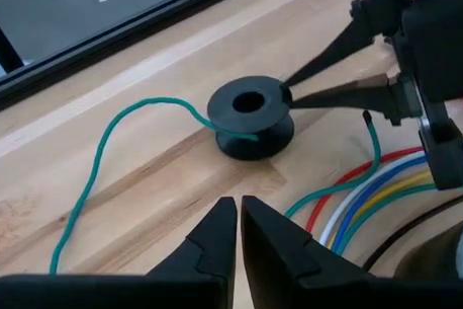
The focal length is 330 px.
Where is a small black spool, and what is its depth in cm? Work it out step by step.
Pixel: (249, 107)
Edge pixels: (243, 78), (263, 158)
Apparent span = √((263 - 243)² + (158 - 78)²) = 82 px
Actual span ≈ 6.9 cm
Distance from the camera = focal length × actual span / apparent span = 330 × 6.9 / 82 = 27.8 cm
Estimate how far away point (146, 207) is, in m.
0.262
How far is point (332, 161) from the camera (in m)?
0.274
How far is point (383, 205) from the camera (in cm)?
25.1
